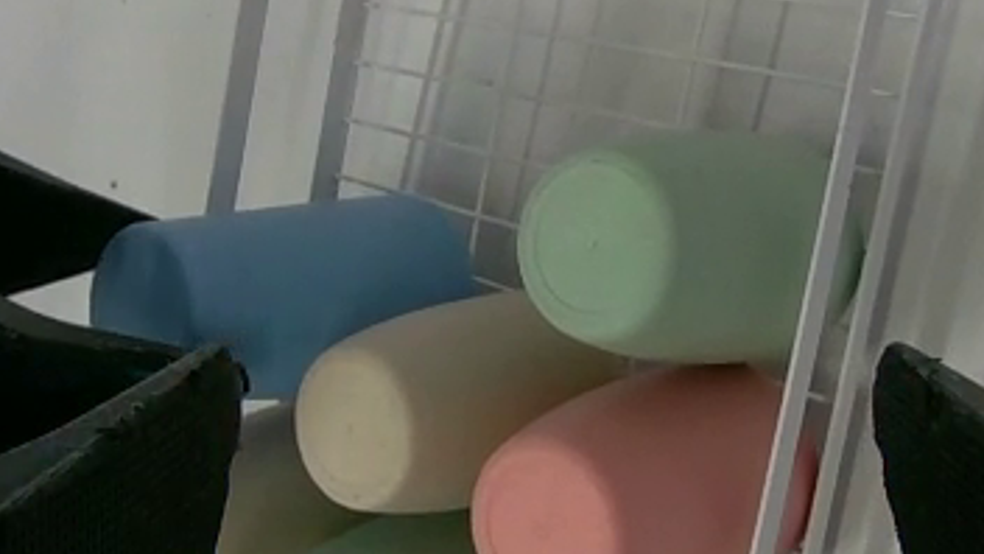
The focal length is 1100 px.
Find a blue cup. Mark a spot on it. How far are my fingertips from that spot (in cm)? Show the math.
Where the fingertips would meet: at (551, 368), depth ≈ 14.9 cm
Blue cup: at (275, 283), depth ≈ 38.0 cm
Ahead = object depth - fingertip depth = 38.0 - 14.9 = 23.1 cm
Right of the fingertips ≈ -9.9 cm
Down from the fingertips ≈ 0.3 cm
Distance = √(ahead² + right² + down²) = √(23.1² + (-9.9)² + 0.3²) = 25.1 cm
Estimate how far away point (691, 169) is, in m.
0.30
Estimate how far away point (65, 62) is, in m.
0.70
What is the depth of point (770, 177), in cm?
31.7
